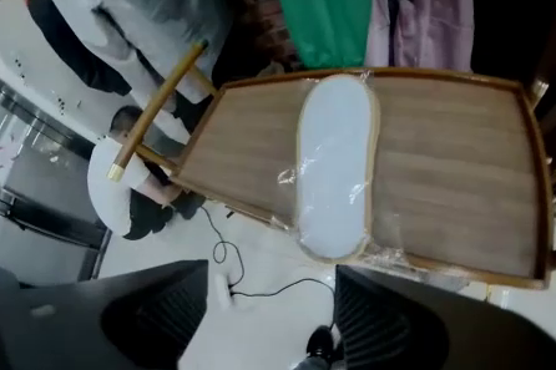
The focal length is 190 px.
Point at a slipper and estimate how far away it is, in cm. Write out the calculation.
Pixel: (335, 161)
Edge pixels: (296, 164), (372, 170)
Span in the image = √((372 − 296)² + (170 − 164)²) = 76 px
Actual span ≈ 10.7 cm
Depth = focal length × actual span / span in the image = 190 × 10.7 / 76 = 26.7 cm
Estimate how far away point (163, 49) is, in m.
0.40
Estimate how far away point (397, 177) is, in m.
0.22
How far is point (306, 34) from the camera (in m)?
0.28
